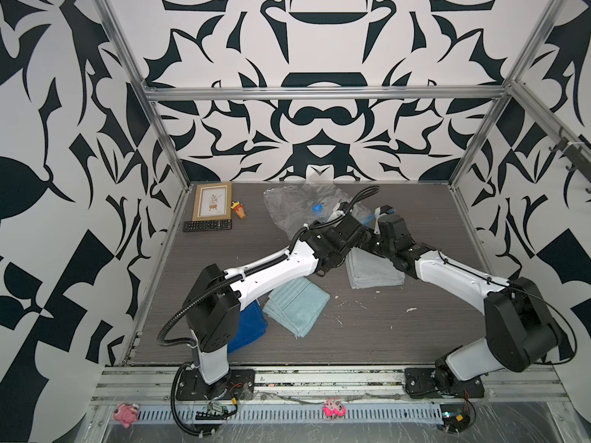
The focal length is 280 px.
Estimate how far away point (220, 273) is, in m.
0.472
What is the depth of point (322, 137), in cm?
109.7
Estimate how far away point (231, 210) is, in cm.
110.7
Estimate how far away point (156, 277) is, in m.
1.003
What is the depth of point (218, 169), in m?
1.214
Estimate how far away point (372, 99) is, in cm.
98.5
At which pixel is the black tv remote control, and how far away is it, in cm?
(187, 226), 105.1 cm
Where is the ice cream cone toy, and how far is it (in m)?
(236, 206), 1.102 m
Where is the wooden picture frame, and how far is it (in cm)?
(213, 201), 114.5 cm
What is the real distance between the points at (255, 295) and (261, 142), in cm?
76.9
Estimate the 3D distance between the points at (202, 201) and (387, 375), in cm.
89.0
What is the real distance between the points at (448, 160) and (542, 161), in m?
0.382
